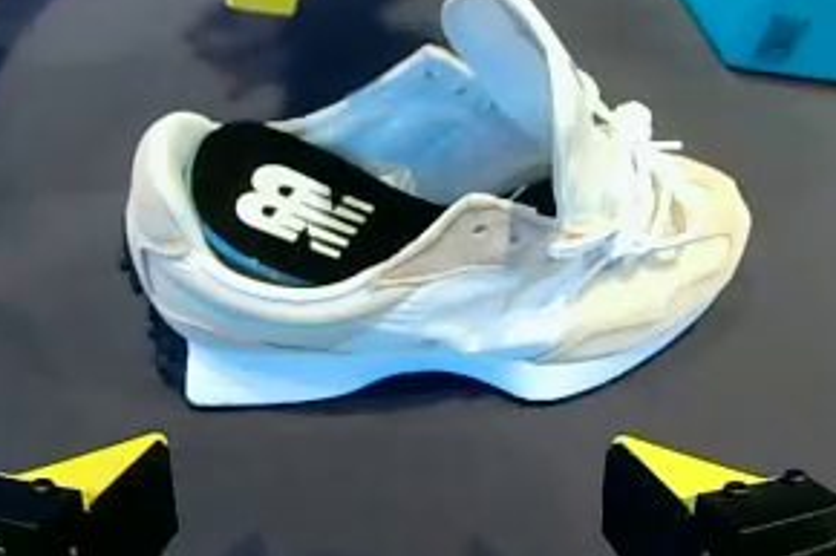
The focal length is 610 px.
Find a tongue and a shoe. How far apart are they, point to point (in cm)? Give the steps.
Tongue: at (497, 24), depth ≈ 18.2 cm
Shoe: at (477, 223), depth ≈ 18.6 cm
Gap in the image plane ≈ 6.3 cm
Depth gap = 18.6 - 18.2 = 0.4 cm
Straight-line distance = sqrt(gap in the image plane^2 + depth gap^2) = sqrt(6.3^2 + 0.4^2) = 6.3 cm
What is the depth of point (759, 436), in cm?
25.4
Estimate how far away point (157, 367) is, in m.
0.263
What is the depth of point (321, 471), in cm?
24.1
